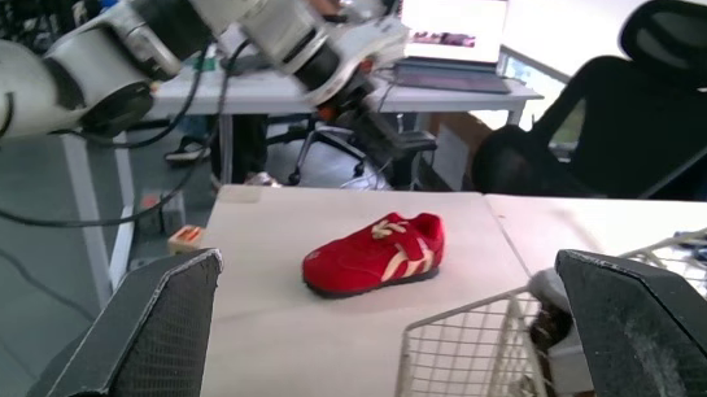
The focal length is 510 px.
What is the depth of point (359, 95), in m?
0.47
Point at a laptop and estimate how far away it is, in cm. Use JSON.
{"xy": [455, 34], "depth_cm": 154.3}
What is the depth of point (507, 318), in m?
0.32
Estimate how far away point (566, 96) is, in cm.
131.8
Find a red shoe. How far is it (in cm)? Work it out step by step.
Location: (398, 251)
Edge pixels: (303, 269), (443, 238)
Size in pixels = √((443 - 303)² + (269 - 238)²) = 143 px
True size ≈ 15.7 cm
Distance from the camera = focal length · true size / size in pixels = 510 · 15.7 / 143 = 56.0 cm
